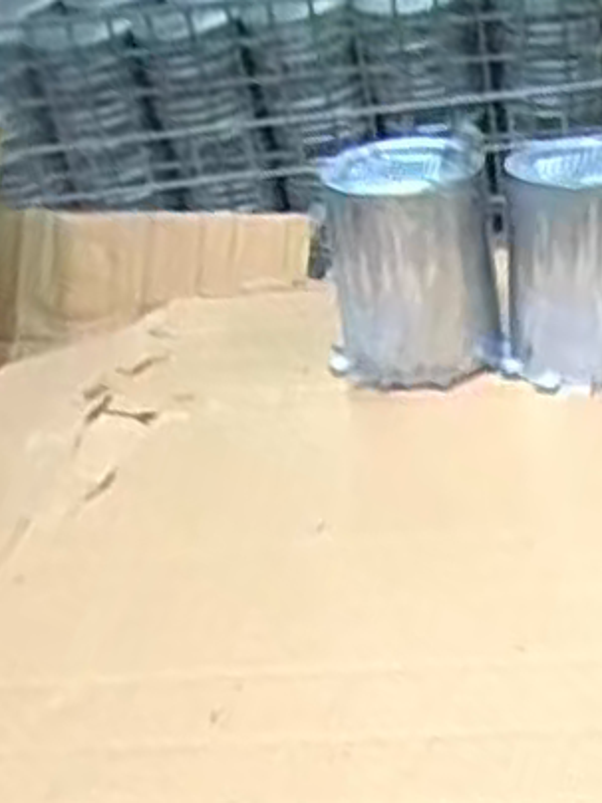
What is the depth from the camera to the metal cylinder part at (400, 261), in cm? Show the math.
Edges: (411, 134), (409, 388)
Physical size parallel to the image plane ≈ 14.0 cm
Apparent size = √((411 - 409)² + (388 - 134)²) = 254 px
Focal length ≈ 1370 px
Depth = focal length · physical size / apparent size = 1370 · 14.0 / 254 = 75.5 cm
